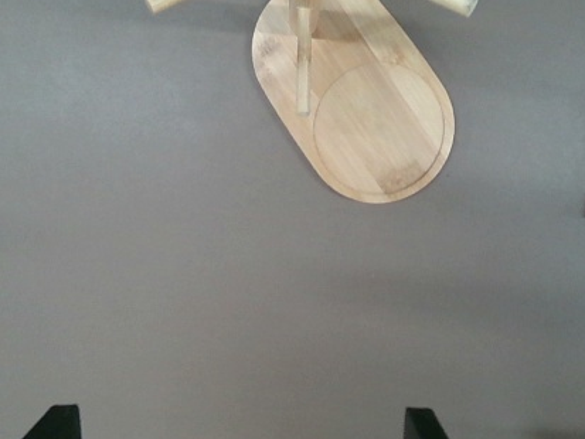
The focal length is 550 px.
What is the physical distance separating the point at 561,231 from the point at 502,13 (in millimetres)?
212

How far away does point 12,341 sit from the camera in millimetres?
546

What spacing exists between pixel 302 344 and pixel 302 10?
316mm

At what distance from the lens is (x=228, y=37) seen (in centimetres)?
50.7

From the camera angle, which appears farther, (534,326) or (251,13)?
(534,326)

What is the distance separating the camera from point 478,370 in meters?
0.55

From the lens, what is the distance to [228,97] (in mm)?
514

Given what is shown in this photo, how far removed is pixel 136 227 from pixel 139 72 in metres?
0.15

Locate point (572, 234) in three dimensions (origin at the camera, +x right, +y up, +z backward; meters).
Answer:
(0.270, -0.015, -0.534)

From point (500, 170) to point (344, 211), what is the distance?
152 mm

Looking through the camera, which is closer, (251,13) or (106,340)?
(251,13)

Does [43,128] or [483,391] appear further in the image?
[483,391]

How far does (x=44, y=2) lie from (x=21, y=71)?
0.07 m

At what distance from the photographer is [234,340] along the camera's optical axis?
547 millimetres

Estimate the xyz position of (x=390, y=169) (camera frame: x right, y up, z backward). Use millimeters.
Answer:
(91, 46, -515)

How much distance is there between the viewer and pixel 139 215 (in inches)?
20.82

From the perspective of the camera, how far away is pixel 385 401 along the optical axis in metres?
0.56

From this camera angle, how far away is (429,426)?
13.6 centimetres

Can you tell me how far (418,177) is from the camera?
0.52 metres

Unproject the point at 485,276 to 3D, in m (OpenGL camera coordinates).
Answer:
(0.188, -0.056, -0.540)

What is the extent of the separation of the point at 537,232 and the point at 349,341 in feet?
0.69
